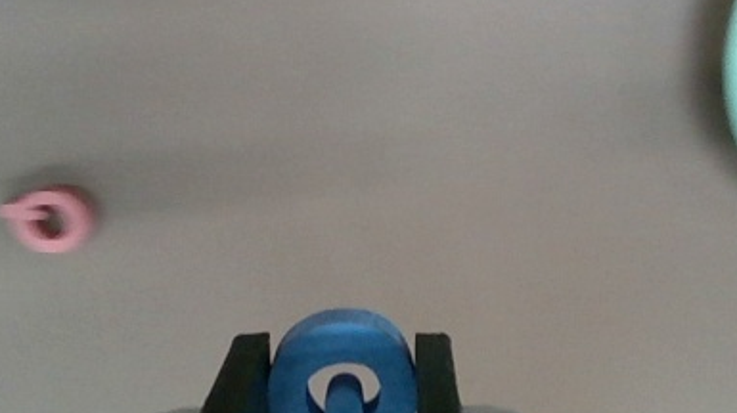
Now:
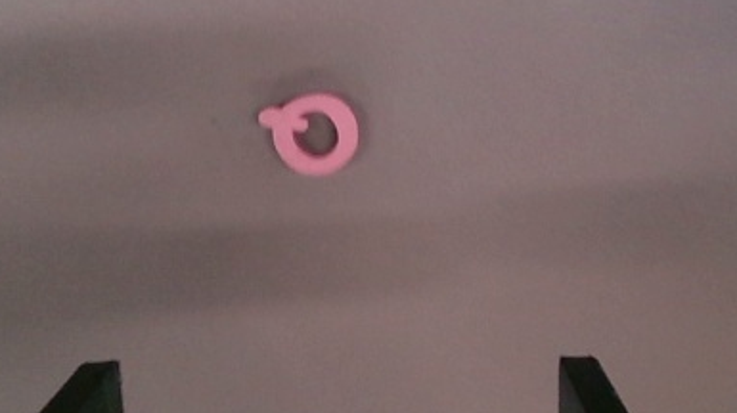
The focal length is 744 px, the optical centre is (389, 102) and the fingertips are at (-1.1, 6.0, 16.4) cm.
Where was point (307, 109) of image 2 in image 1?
[36, 203]
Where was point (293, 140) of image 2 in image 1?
[29, 228]
